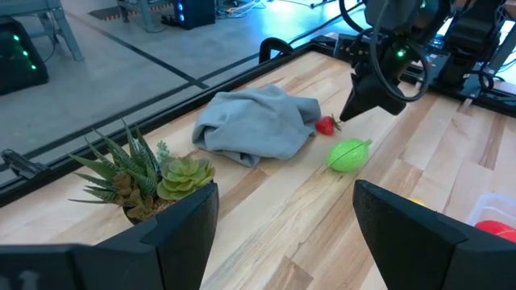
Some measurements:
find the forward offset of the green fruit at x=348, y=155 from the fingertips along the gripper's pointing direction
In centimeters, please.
26.7 cm
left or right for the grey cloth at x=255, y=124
Left
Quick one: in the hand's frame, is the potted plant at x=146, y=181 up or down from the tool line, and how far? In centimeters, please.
6.9 cm down
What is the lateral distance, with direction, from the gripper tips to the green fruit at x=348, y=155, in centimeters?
12.0 cm right
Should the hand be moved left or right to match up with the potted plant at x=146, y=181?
Left
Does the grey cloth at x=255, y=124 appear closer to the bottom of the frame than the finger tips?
No
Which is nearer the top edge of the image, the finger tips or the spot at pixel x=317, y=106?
The spot at pixel x=317, y=106
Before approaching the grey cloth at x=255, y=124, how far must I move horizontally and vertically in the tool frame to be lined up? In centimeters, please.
2.0 cm left; 5.2 cm down
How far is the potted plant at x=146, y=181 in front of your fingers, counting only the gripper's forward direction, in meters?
0.142 m
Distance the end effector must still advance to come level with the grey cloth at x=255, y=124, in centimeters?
30.8 cm
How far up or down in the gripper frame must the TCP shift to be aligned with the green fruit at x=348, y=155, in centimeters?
8.9 cm down
